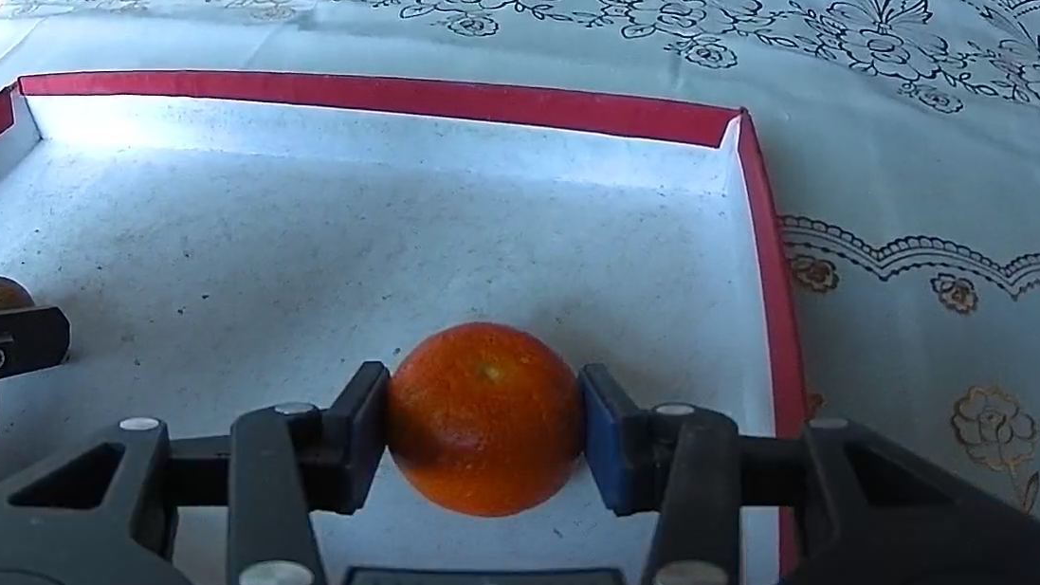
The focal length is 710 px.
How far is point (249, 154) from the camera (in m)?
0.27
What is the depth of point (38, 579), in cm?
4.9
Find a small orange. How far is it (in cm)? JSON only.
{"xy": [485, 415], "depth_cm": 12.0}
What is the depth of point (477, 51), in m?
0.34
